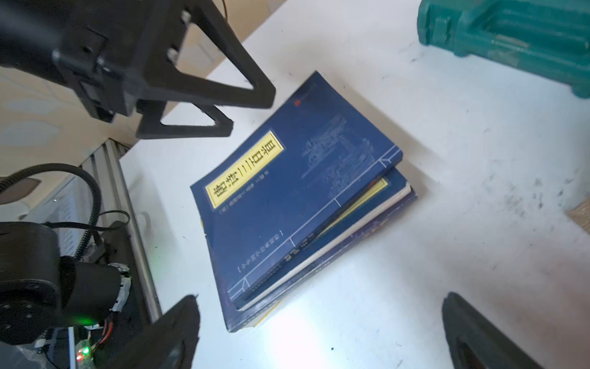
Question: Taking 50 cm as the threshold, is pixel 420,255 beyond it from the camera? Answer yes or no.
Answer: no

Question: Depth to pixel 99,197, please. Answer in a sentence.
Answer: It's about 40.1 cm away.

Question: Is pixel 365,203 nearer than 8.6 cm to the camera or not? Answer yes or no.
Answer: no

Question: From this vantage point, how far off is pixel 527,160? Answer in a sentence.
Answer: Its depth is about 20.0 cm.

